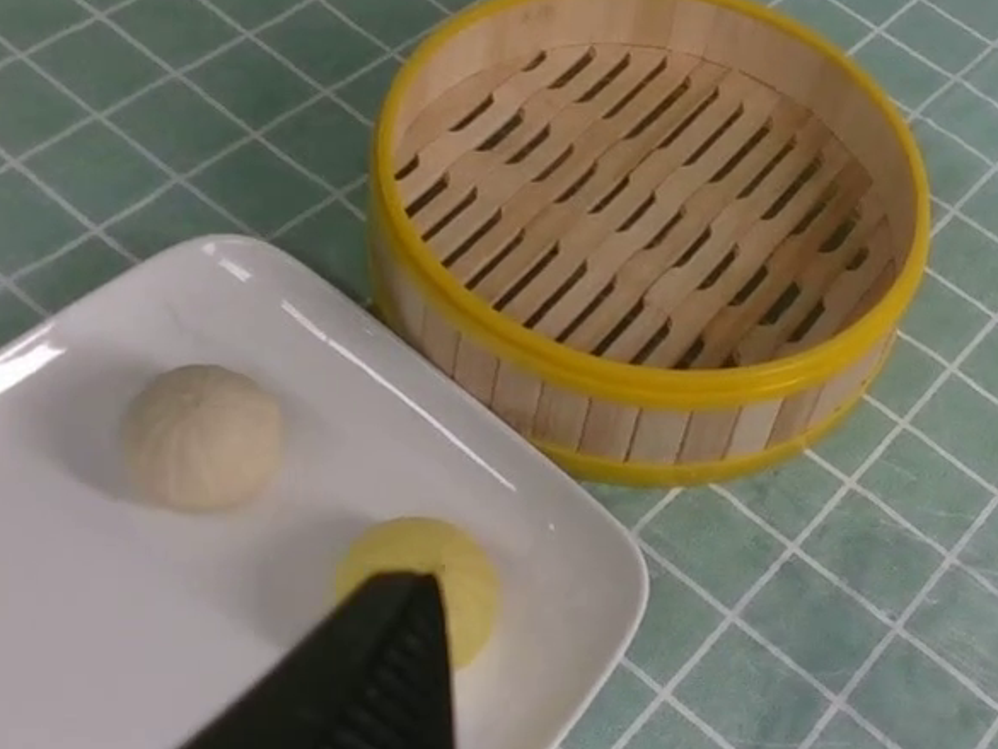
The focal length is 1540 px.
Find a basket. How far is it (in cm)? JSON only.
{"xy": [649, 171], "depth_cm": 66.5}
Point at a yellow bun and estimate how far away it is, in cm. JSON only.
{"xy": [413, 543], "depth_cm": 50.6}
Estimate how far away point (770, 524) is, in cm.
59.2
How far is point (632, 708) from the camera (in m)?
0.531
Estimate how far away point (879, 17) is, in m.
0.810
